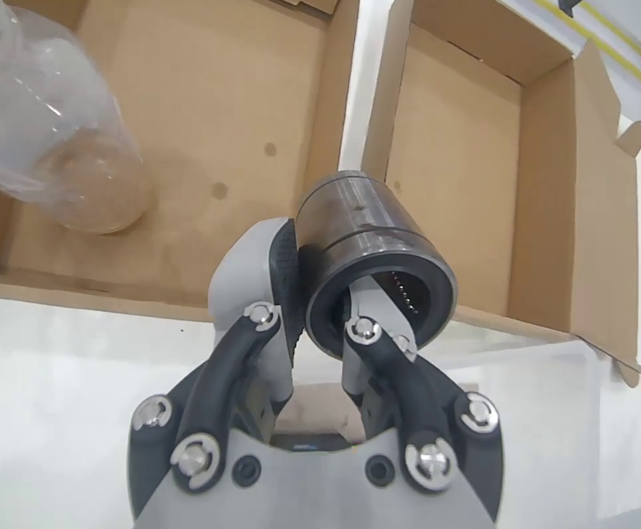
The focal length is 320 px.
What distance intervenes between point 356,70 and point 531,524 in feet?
1.72

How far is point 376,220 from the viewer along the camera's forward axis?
0.12 m

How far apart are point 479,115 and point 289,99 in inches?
9.02

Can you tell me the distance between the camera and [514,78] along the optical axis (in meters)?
0.38

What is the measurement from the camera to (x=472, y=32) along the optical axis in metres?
0.33

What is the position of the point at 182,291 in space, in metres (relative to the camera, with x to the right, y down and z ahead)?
(-0.104, 0.020, 0.236)

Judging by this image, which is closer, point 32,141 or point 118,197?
point 32,141

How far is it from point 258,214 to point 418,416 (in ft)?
0.71

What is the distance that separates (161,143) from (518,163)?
0.39 metres

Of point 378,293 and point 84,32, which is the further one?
point 84,32

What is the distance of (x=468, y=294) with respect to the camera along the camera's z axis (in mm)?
332

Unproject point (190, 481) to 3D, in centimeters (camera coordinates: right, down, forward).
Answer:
(-2.4, 4.0, 5.8)

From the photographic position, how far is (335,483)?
2.35 inches

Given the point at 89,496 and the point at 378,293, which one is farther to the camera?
the point at 89,496

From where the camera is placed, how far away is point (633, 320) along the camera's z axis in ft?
1.42

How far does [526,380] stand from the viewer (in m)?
0.35

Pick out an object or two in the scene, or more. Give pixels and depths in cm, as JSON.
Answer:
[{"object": "linear bearing", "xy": [369, 226], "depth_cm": 11.4}, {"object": "plastic bottle", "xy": [26, 125], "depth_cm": 9.3}]

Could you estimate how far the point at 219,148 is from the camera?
252 millimetres
